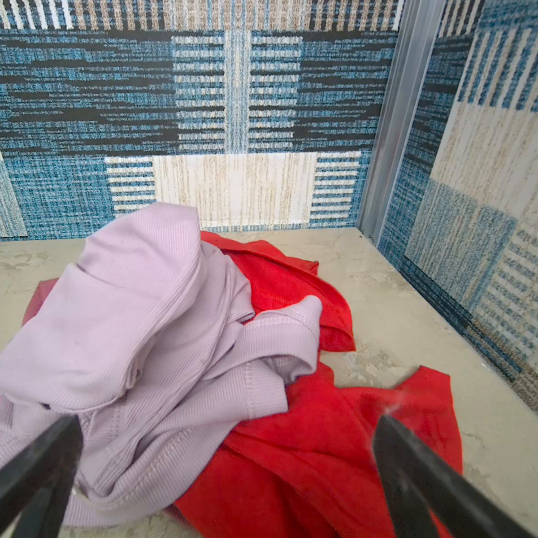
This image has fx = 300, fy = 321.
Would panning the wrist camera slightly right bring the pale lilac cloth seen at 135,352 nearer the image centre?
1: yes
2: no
2: no
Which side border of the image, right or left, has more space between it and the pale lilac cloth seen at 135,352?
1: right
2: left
1: right
